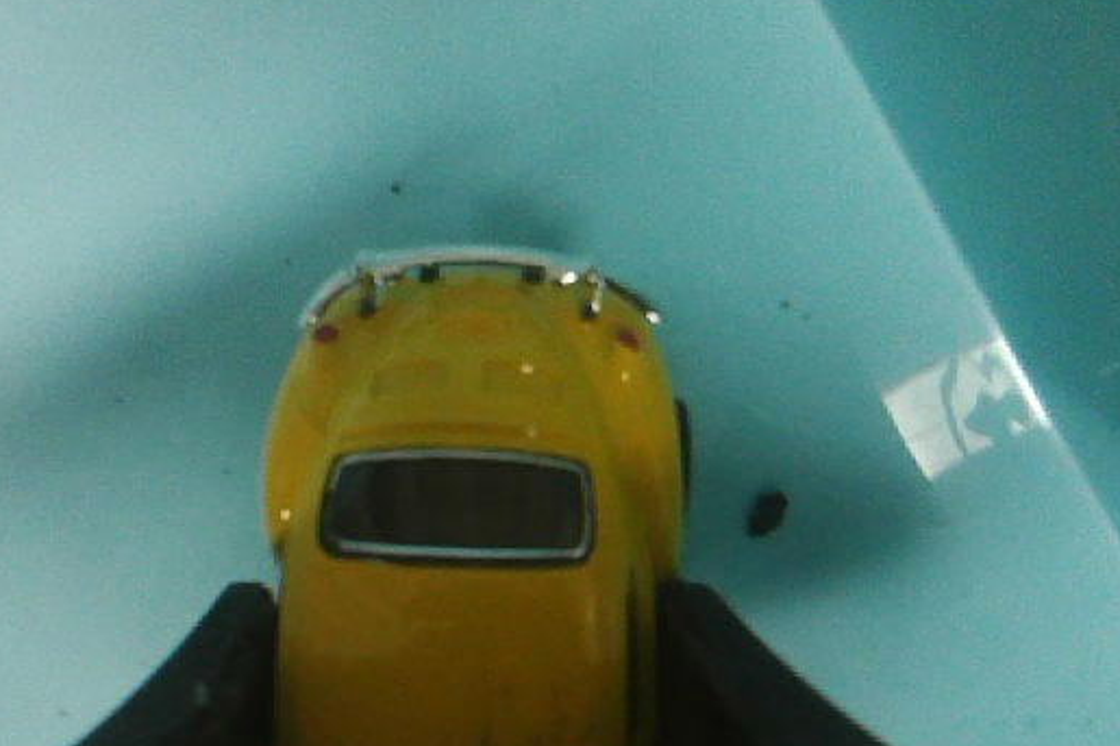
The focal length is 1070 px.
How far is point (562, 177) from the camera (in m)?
0.151
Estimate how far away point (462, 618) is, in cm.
9.6
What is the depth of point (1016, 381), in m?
0.151
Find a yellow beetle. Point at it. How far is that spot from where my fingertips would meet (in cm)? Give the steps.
Where the fingertips would meet: pixel (460, 718), depth ≈ 11.6 cm
Yellow beetle: pixel (475, 457), depth ≈ 10.1 cm
Forward = object depth − fingertip depth = 10.1 − 11.6 = -1.5 cm
Right of the fingertips ≈ 0.1 cm
Down from the fingertips ≈ -2.9 cm
Straight-line distance = √(forward² + right² + down²) = √((-1.5)² + 0.1² + (-2.9)²) = 3.3 cm
